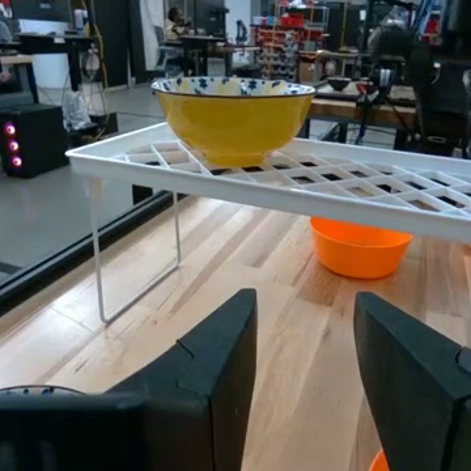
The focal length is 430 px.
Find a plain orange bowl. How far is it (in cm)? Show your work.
Location: (360, 250)
Opposite edges: (314, 243), (400, 259)
Size in the image = √((400 - 314)² + (259 - 243)²) = 87 px
True size ≈ 9.5 cm
Distance from the camera = focal length · true size / size in the image = 430 · 9.5 / 87 = 47.0 cm
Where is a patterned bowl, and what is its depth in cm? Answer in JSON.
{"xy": [236, 117], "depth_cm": 27.7}
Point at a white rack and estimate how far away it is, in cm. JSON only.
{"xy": [416, 194], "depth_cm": 27.5}
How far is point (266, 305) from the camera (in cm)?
41.4
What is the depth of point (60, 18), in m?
3.54
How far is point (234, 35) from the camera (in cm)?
375.8
